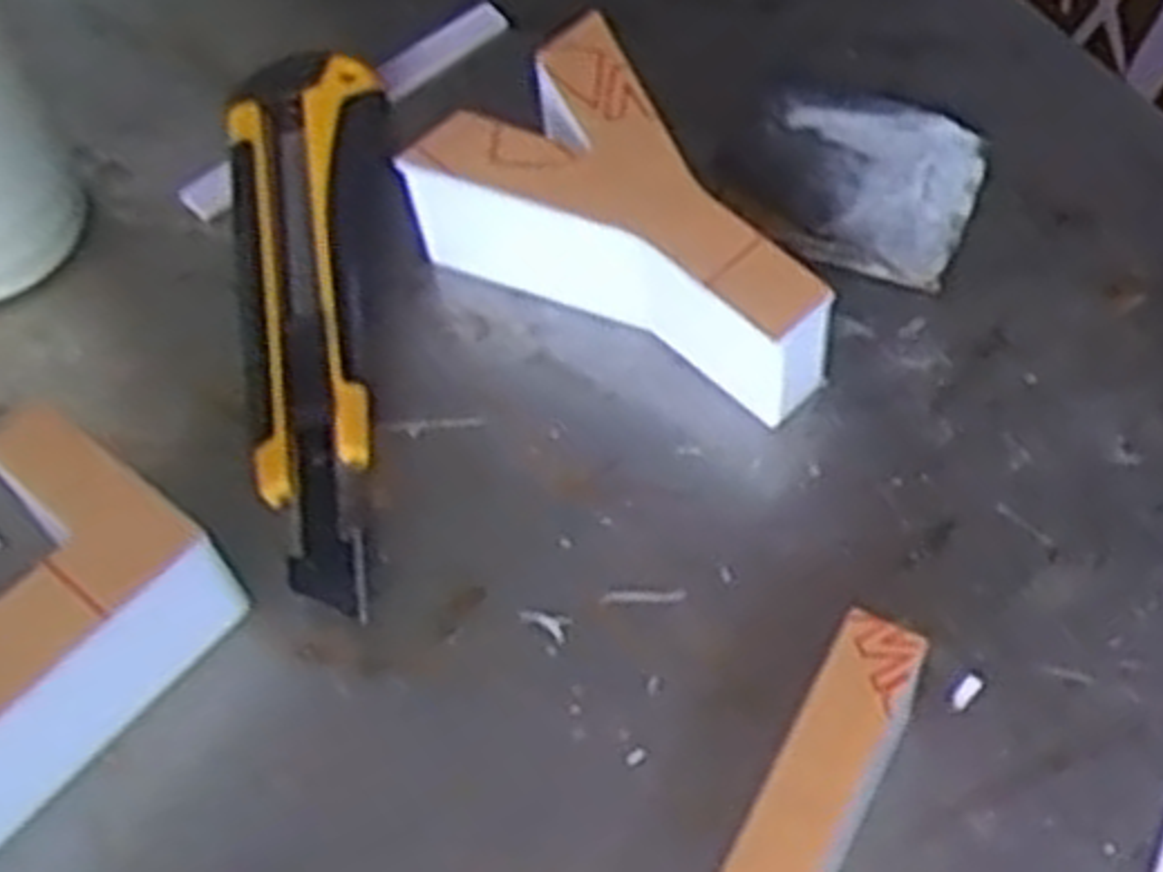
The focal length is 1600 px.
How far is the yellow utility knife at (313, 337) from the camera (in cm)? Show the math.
Opposite edges: (316, 52), (292, 590)
Real size parallel to the image plane ≈ 14.2 cm
Apparent size = √((316 − 292)² + (590 − 52)²) = 539 px
Distance = focal length × real size ÷ apparent size = 1600 × 14.2 ÷ 539 = 42.2 cm
